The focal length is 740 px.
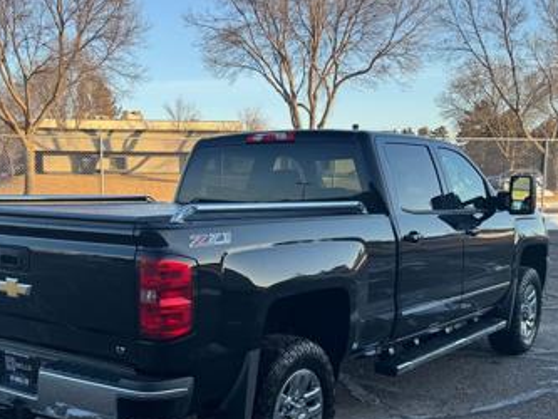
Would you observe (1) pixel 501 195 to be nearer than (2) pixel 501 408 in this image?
No

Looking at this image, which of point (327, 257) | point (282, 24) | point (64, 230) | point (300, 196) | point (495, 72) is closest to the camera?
point (64, 230)

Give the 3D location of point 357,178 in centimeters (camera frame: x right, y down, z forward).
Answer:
(49, -19, 487)

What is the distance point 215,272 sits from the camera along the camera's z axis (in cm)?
333

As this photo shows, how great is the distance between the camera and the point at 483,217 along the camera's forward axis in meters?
6.06

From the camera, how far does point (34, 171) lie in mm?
22081

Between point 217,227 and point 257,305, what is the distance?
452 millimetres

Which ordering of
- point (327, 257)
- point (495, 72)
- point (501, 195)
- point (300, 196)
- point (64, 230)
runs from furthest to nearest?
point (495, 72) > point (501, 195) > point (300, 196) > point (327, 257) > point (64, 230)

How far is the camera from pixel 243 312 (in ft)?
11.4

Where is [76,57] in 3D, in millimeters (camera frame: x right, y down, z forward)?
(-7174, -5354, 26178)

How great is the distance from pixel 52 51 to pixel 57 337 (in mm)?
24319

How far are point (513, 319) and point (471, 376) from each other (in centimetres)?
78

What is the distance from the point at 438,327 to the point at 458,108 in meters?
40.8

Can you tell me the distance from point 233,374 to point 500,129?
1708 inches

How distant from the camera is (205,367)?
3307mm

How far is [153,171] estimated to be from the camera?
27866 millimetres

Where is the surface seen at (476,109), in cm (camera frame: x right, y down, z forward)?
(1107, -554, 4463)

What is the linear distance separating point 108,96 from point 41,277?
1298 inches

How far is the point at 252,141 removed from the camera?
208 inches

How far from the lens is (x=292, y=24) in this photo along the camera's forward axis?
31823 mm

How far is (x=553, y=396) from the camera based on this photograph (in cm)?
580

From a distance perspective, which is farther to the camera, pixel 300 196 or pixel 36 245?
pixel 300 196

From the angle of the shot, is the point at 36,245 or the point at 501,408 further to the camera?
the point at 501,408
